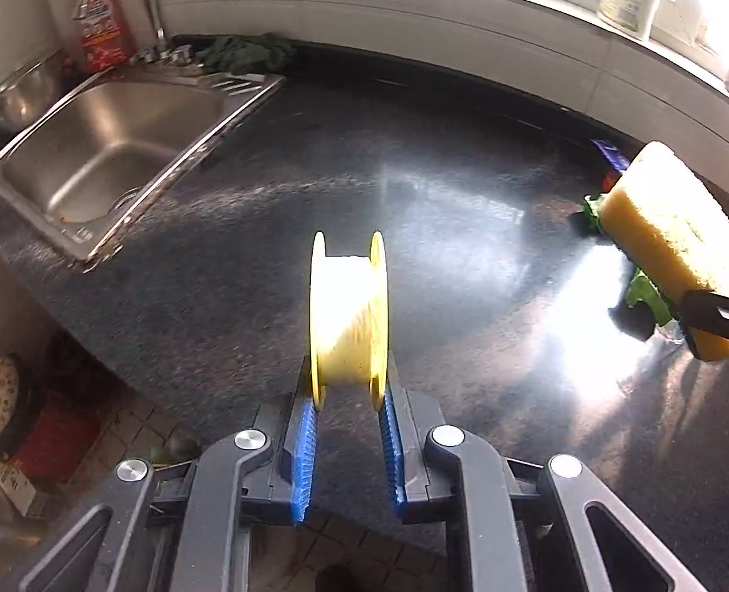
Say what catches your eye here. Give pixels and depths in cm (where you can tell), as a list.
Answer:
- yellow spool (348,324): 10.0 cm
- sponge (668,265)
- black counter (405,215): 36.8 cm
- red container (57,434): 75.6 cm
- steel sink (110,158): 66.2 cm
- lid (0,396)

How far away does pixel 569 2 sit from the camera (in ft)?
1.208

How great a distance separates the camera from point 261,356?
0.948 feet

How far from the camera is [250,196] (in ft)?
1.243

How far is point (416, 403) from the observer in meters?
0.095

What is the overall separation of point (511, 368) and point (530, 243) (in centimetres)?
13.6

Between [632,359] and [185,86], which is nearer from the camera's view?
[632,359]

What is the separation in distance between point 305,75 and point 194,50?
218 mm

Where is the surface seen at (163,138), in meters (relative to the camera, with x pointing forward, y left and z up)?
(0.643, 0.396, 0.308)

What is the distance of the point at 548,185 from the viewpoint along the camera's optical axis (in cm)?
40.2

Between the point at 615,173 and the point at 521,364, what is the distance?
0.293 m

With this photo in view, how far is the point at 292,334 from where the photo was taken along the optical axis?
0.300 meters

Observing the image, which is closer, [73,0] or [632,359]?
[632,359]

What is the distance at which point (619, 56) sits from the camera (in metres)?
0.338

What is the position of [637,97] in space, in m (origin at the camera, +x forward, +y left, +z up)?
(0.367, -0.371, 0.254)

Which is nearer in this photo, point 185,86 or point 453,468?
point 453,468

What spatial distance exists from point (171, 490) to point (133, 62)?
0.760 m

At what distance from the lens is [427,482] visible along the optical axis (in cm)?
7.3
